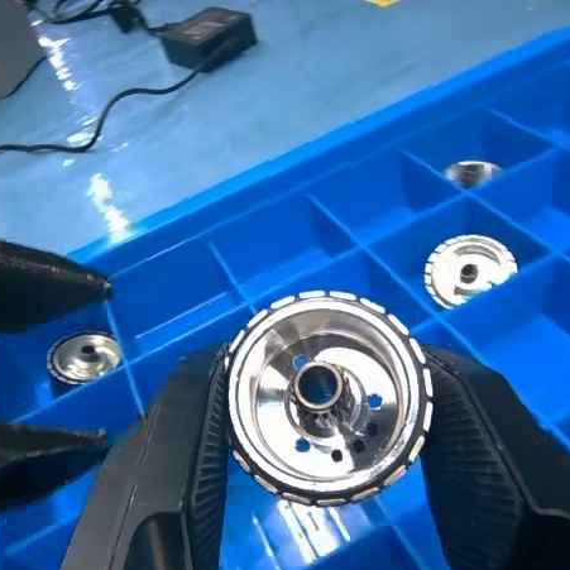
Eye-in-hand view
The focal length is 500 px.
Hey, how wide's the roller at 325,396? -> Approx. 1.4 inches
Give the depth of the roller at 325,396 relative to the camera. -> Approx. 3.6 inches
